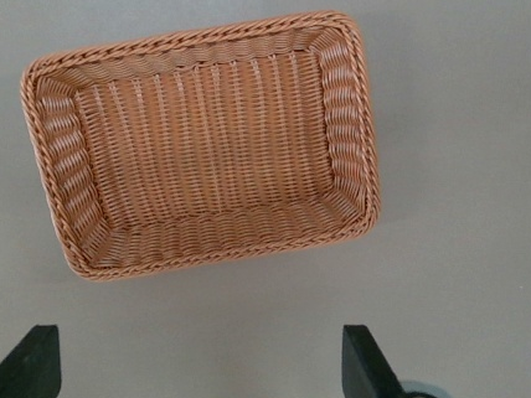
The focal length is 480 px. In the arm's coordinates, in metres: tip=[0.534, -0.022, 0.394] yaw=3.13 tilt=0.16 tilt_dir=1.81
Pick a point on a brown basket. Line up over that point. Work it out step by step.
Brown basket: at (207, 145)
Going straight down, the gripper lands at: (208, 124)
Offset right in the image ≈ -0.001 m
Offset up in the image ≈ -0.024 m
Image right, in the arm's axes = (cos(yaw), sin(yaw)) = (cos(3.13), sin(3.13)) = (-1.000, 0.012)
Image up, in the arm's axes = (-sin(yaw), cos(yaw)) = (-0.012, -1.000)
Move = offset right × image right + offset up × image up = -0.001 × (-1.000, 0.012) + (-0.024) × (-0.012, -1.000) = (0.001, 0.024) m
New position = tip + move = (0.534, -0.022) + (0.001, 0.024) = (0.535, 0.002) m
Distance to move = √(0.001² + 0.024²) = 0.024 m
Already lined up (within 0.02 m)? 0.024 ≥ 0.02, so no
